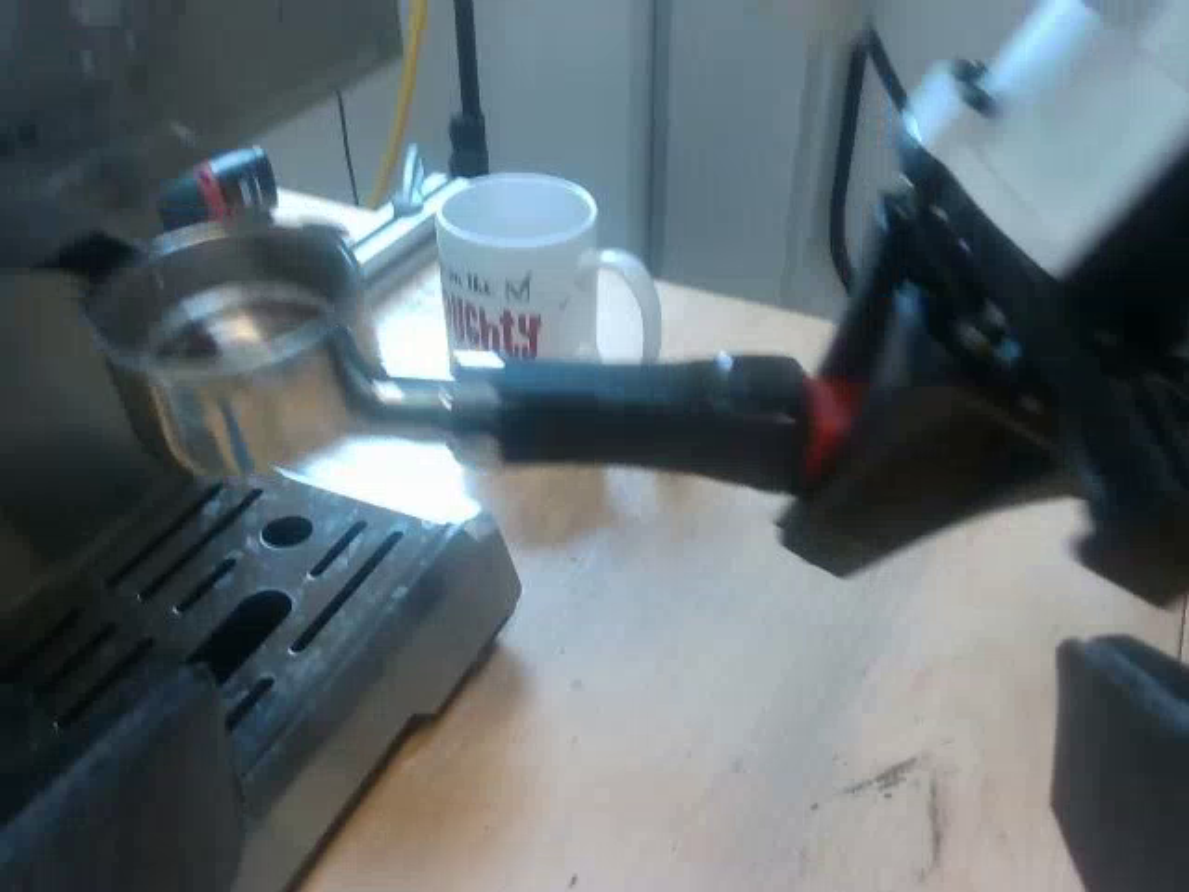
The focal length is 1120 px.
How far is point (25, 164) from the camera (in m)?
0.221
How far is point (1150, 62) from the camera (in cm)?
18.3
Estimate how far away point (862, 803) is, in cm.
39.9
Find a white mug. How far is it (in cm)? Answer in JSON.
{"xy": [522, 259], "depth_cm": 53.6}
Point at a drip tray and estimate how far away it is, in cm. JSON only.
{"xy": [337, 614], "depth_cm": 38.9}
